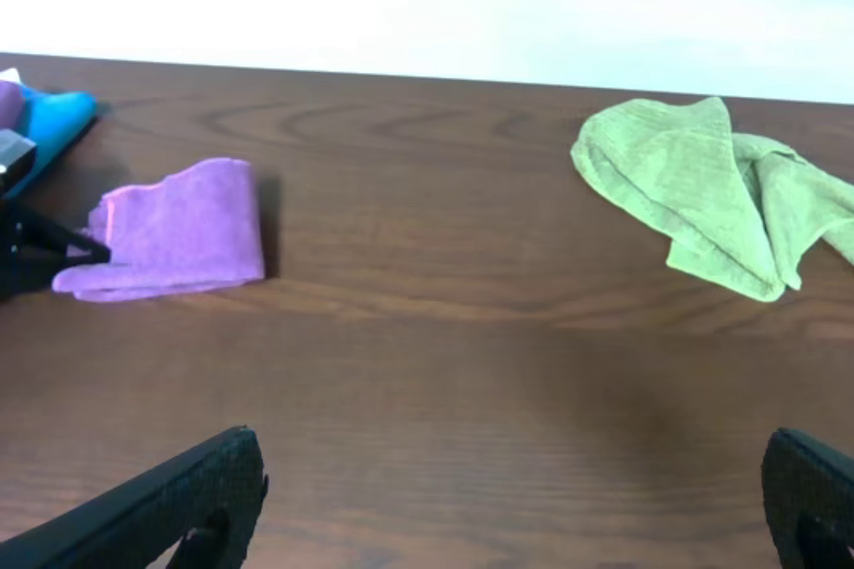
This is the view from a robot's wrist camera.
21 centimeters forward along the gripper axis — would that still leave it short of the green cloth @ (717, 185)?
=> Yes
left or right to line up w/ the green cloth?
=> right
